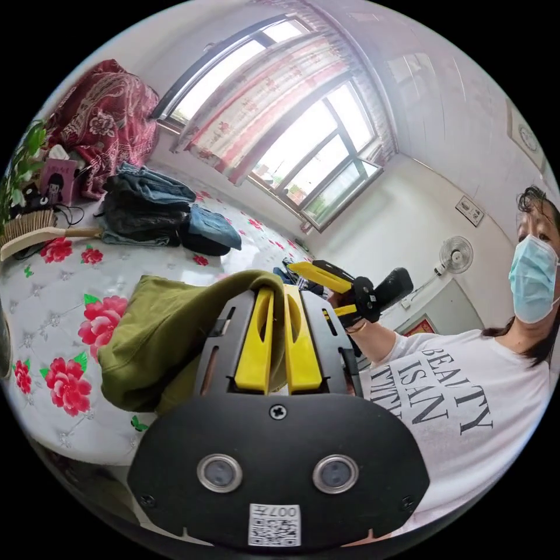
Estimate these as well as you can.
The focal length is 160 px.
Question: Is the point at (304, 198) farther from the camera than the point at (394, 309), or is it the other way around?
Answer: The point at (304, 198).

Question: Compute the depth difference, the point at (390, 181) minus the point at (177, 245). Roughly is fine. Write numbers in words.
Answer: One hundred sixty-nine centimetres.

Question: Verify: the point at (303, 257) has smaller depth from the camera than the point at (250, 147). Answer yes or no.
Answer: No.

